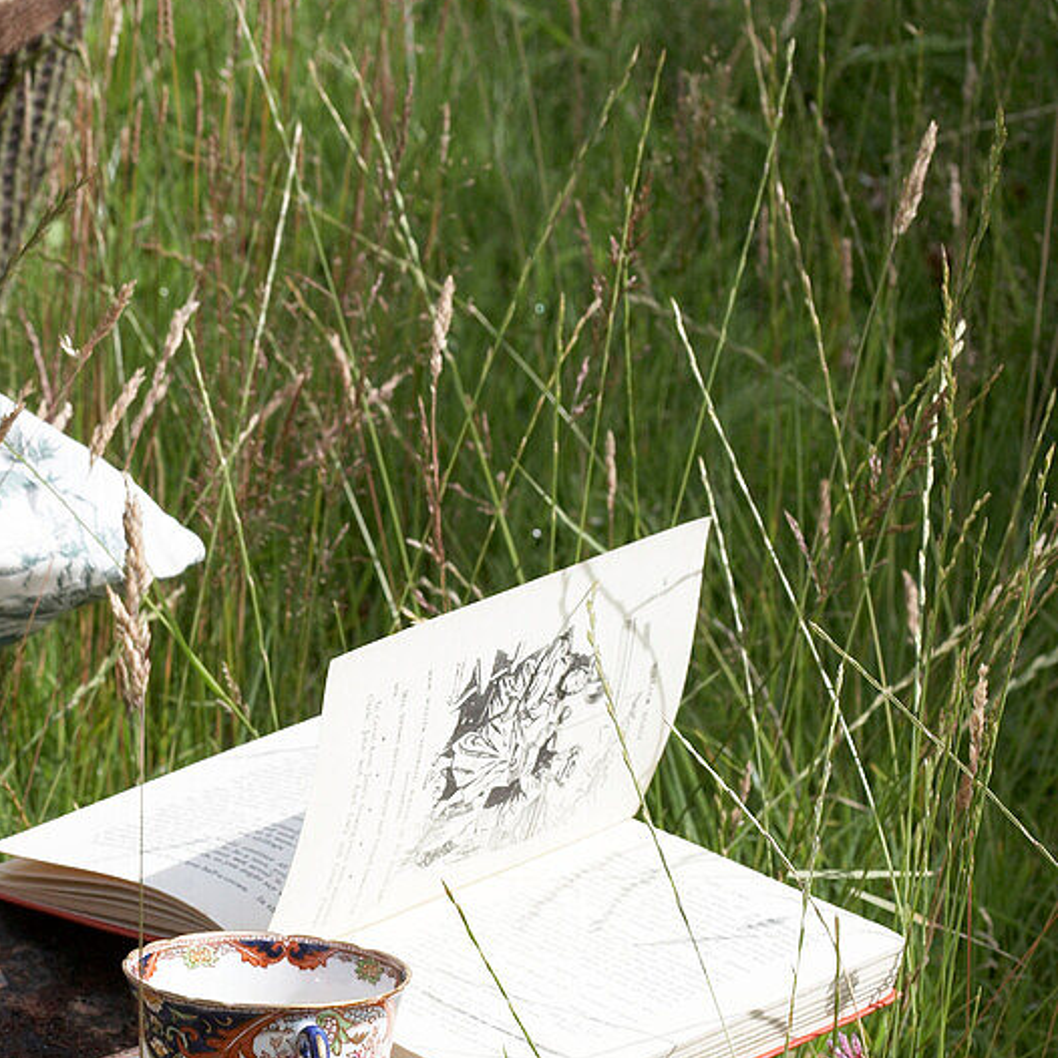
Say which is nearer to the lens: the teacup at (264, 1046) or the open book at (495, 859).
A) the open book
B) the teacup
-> B) the teacup
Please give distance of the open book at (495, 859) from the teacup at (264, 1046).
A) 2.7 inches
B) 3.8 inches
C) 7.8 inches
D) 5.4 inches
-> C) 7.8 inches
